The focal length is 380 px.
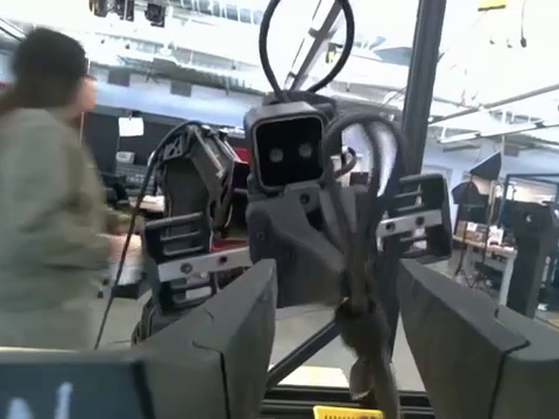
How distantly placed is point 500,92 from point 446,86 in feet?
2.050

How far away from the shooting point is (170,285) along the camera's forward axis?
21.2 centimetres

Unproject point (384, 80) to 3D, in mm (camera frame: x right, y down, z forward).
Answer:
(1279, -1556, 4485)

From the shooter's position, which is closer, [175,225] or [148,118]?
[175,225]

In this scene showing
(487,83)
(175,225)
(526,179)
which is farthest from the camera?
(526,179)

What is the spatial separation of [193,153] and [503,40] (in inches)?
163.30

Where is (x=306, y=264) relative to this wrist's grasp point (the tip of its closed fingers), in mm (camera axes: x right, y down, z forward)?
(-5, 5, 64)

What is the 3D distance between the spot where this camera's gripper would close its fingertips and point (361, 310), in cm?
4.4

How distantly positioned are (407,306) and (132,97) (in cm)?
525.8

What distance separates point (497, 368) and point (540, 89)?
201.71 inches

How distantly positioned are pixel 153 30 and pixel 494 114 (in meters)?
4.350

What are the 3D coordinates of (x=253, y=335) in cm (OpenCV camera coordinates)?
(-0.5, 2.5, 7.6)

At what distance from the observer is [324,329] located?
622mm

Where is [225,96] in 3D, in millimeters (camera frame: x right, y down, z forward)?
(-691, -1468, 4947)

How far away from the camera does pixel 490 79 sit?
412.5 cm

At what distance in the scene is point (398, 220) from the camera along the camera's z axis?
22.7cm

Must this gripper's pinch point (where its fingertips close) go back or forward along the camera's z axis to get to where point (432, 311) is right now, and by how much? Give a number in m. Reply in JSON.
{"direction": "back", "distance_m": 0.027}

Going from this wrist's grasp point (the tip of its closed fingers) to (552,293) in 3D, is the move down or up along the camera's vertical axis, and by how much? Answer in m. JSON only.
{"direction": "down", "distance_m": 1.017}

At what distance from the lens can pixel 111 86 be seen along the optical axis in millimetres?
4777

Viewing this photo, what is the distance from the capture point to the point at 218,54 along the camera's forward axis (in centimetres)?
447.4

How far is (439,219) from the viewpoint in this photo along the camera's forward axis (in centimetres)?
23.1

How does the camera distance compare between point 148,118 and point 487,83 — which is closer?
point 487,83

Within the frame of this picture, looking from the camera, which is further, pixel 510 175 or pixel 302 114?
pixel 510 175

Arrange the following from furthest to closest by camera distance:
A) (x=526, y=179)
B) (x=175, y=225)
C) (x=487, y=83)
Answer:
1. (x=526, y=179)
2. (x=487, y=83)
3. (x=175, y=225)

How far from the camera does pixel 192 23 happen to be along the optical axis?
433.5cm

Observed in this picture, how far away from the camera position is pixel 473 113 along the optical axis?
4.804 metres

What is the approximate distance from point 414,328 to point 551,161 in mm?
5772
